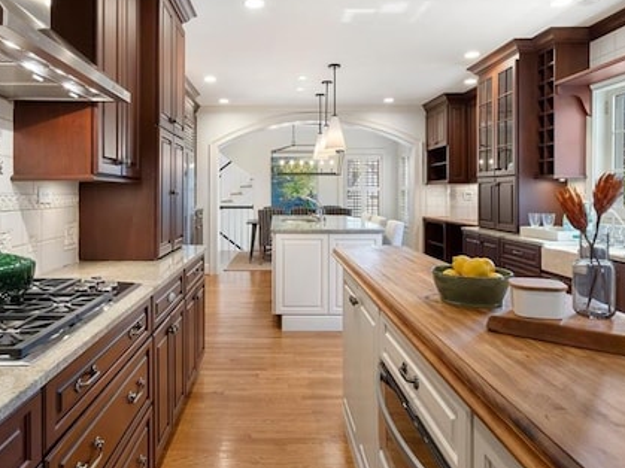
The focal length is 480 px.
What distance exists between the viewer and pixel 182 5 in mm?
3277

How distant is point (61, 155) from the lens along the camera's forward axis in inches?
83.9

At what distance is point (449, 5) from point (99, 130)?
9.32 ft

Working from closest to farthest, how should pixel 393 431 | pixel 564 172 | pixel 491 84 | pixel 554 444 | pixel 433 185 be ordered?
pixel 554 444, pixel 393 431, pixel 564 172, pixel 491 84, pixel 433 185

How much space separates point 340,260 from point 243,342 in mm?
2009

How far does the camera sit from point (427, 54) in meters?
5.02

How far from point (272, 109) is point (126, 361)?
640 centimetres

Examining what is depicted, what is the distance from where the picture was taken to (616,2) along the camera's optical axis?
3.79m

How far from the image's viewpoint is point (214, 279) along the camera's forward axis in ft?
23.5

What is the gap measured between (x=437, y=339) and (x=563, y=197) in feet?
1.61

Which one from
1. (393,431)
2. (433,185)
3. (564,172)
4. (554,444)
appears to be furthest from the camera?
(433,185)

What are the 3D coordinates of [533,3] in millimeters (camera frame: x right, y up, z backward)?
(1665, 1753, -3754)

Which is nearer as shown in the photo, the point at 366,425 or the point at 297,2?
the point at 366,425

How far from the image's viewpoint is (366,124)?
25.7 ft

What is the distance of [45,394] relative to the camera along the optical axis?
107 centimetres

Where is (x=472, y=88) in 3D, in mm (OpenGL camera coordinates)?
(2153, 1984, -6690)

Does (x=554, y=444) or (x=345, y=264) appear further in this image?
(x=345, y=264)

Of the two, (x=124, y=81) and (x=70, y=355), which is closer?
(x=70, y=355)

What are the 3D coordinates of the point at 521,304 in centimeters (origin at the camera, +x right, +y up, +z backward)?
(50, -17, -120)

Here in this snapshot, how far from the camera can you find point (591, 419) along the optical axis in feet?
2.43

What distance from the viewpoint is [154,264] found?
2.61 metres

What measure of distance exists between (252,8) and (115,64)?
5.40 feet

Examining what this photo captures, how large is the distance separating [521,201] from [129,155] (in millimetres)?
3775
